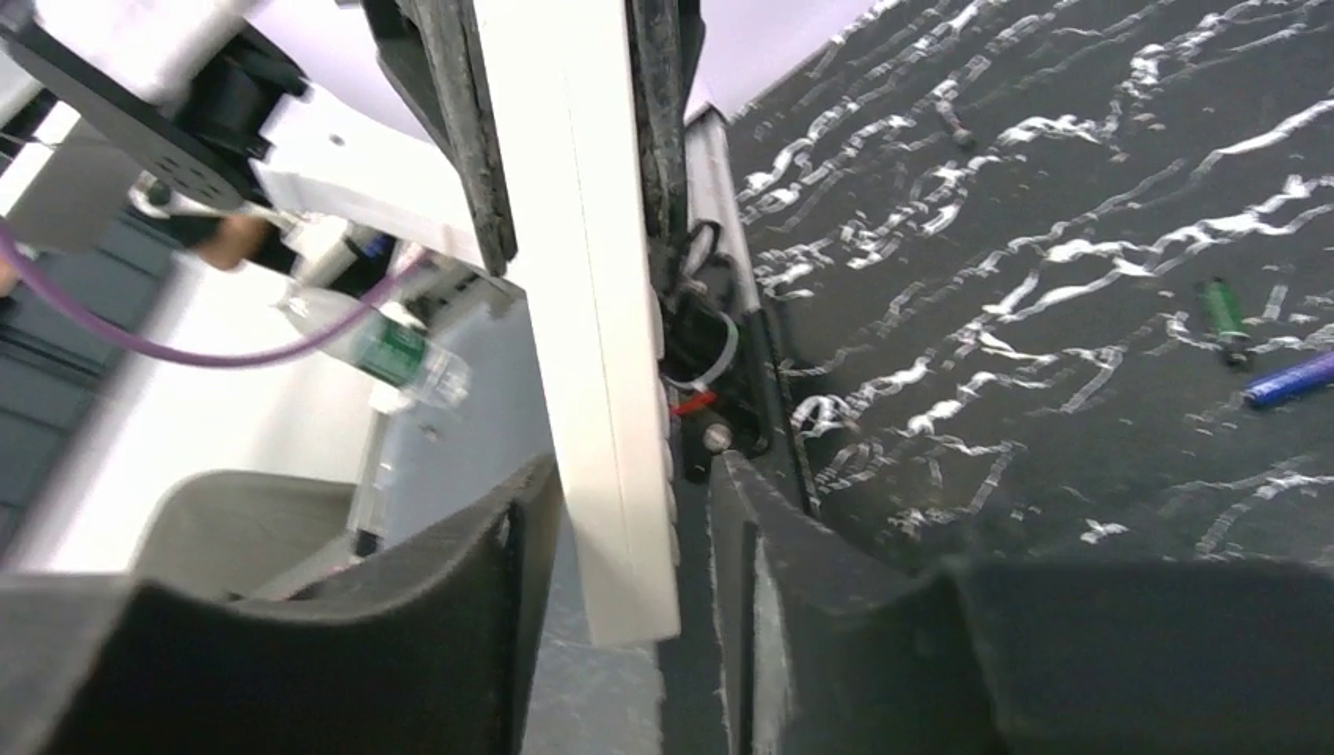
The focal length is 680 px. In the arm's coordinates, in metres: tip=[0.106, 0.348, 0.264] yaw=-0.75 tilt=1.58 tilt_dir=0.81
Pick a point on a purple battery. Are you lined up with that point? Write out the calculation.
Purple battery: pixel (1271, 389)
Where the gripper would land, going straight down: (1004, 708)
Error right in the image ≈ 0.146 m
Error up in the image ≈ 0.093 m
Image right, in the arm's axes = (cos(yaw), sin(yaw)) = (cos(-0.75), sin(-0.75)) = (0.732, -0.682)
Image up, in the arm's axes = (-sin(yaw), cos(yaw)) = (0.682, 0.732)
Move = error right · image right + error up · image up = 0.146 · (0.732, -0.682) + 0.093 · (0.682, 0.732) = (0.170, -0.031) m
Target = tip + move = (0.106, 0.348) + (0.170, -0.031) = (0.276, 0.317) m
Length of the move = √(0.170² + (-0.031)²) = 0.173 m
Lined up (within 0.02 m)? 0.173 ≥ 0.02, so no
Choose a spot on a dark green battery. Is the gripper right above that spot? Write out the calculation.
Dark green battery: pixel (1215, 291)
Where the gripper would land, going straight down: (1004, 708)
Error right in the image ≈ 0.152 m
Error up in the image ≈ 0.148 m
Image right, in the arm's axes = (cos(yaw), sin(yaw)) = (cos(-0.75), sin(-0.75)) = (0.732, -0.682)
Image up, in the arm's axes = (-sin(yaw), cos(yaw)) = (0.682, 0.732)
Move = error right · image right + error up · image up = 0.152 · (0.732, -0.682) + 0.148 · (0.682, 0.732) = (0.212, 0.005) m
Target = tip + move = (0.106, 0.348) + (0.212, 0.005) = (0.318, 0.353) m
Length of the move = √(0.212² + 0.005²) = 0.212 m
Lined up (within 0.02 m)? 0.212 ≥ 0.02, so no
